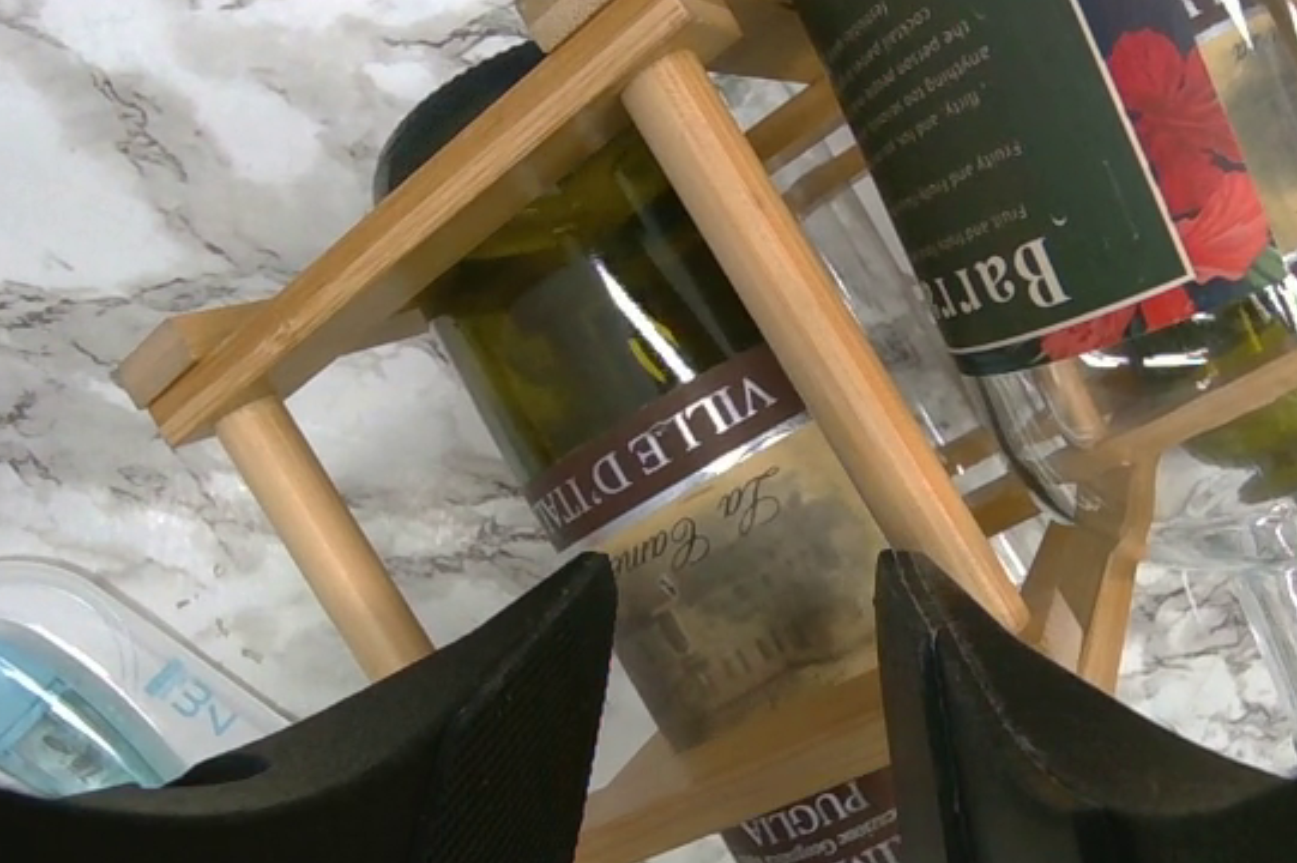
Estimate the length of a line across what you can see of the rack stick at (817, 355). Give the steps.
Real size: about 1.4 cm
Opposite edges: (786, 375), (862, 329)
Size in the image = sqrt((862 - 786)^2 + (375 - 329)^2) = 89 px
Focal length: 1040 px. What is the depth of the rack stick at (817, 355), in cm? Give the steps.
Depth = focal length * real size / size in the image = 1040 * 1.4 / 89 = 16.4 cm
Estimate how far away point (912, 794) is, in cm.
12.3
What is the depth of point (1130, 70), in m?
0.141
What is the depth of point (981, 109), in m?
0.153
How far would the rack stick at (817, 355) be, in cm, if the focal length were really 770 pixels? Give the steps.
Depth = focal length * real size / size in the image = 770 * 1.4 / 89 = 12.1 cm
